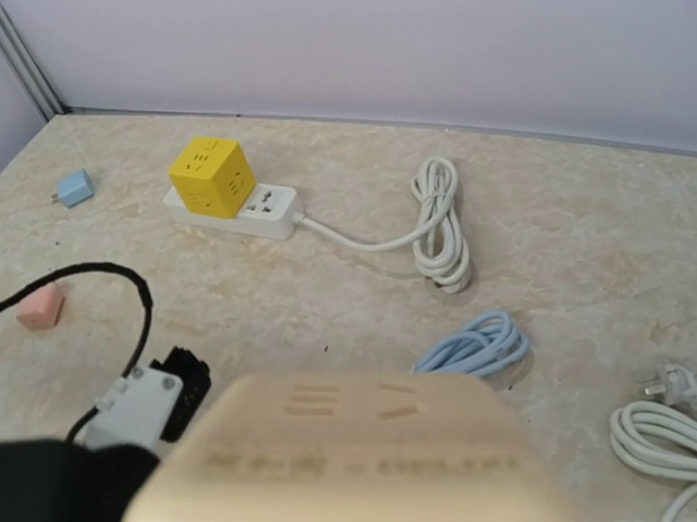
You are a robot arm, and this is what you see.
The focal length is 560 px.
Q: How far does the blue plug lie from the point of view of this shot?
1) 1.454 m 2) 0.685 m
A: 2) 0.685 m
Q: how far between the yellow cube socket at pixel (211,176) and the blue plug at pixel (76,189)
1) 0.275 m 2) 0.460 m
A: 1) 0.275 m
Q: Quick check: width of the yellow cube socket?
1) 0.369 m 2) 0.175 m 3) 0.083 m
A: 3) 0.083 m
